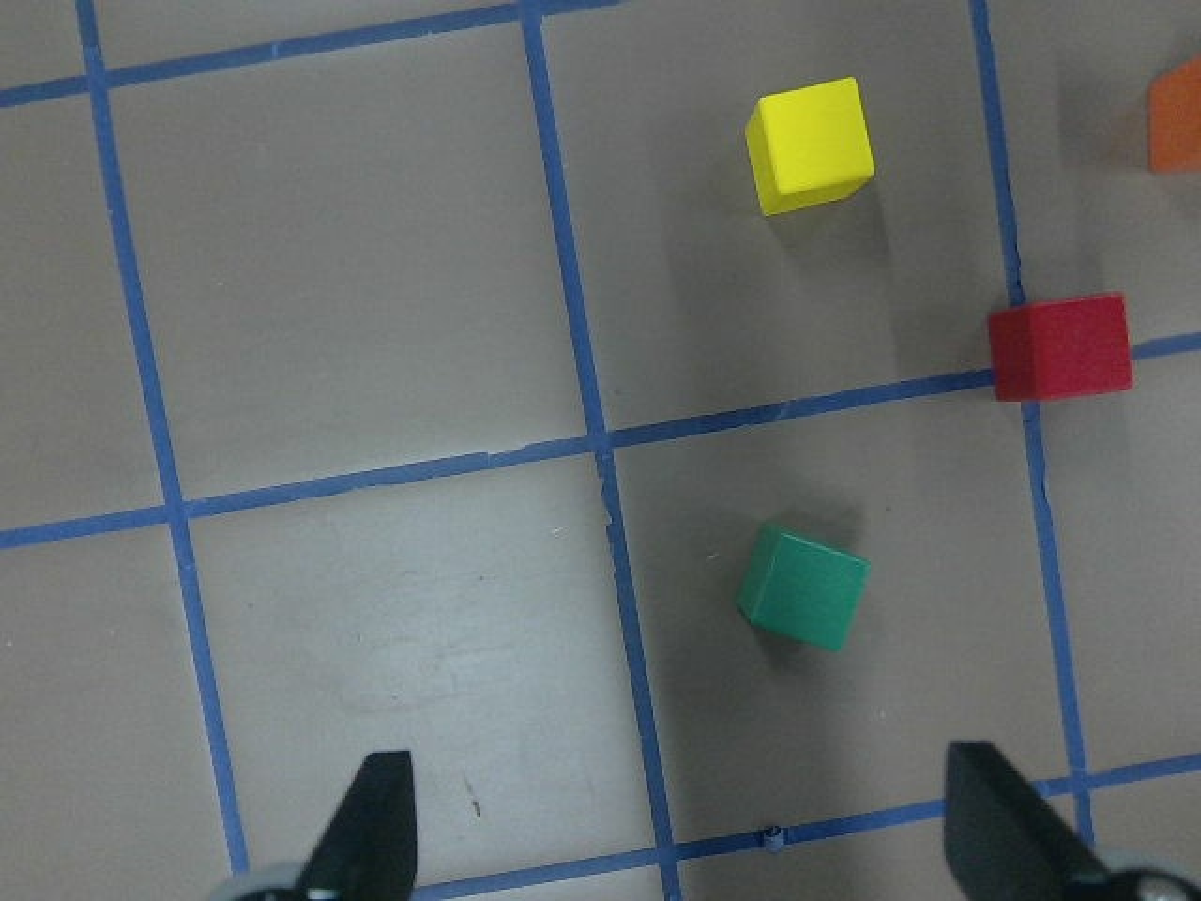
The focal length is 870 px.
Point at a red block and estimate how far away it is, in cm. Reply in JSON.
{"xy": [1057, 348], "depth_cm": 43.7}
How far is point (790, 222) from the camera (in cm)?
48.1
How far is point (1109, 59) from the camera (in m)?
0.479
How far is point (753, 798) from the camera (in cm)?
49.7
